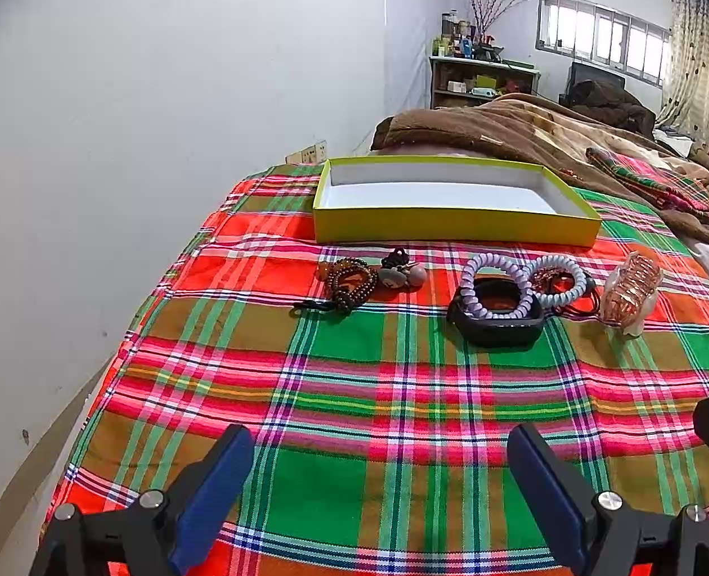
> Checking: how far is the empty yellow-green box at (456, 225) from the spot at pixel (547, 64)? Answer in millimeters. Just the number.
2642
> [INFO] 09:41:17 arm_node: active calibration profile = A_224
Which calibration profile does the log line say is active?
The active calibration profile is A_224.
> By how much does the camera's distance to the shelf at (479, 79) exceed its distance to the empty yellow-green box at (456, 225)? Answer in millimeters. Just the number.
1711
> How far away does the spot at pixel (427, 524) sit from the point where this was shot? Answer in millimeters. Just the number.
120
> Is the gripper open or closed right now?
The gripper is open, with its two fingers wide apart.
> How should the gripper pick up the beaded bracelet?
Gently, without pulling on the string.
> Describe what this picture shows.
A robot gripper faces a surface covered in bright plaid cloth, with bracelets, coiled hair ties and a shallow open box on it, and a rumpled blanket and a shelf behind.
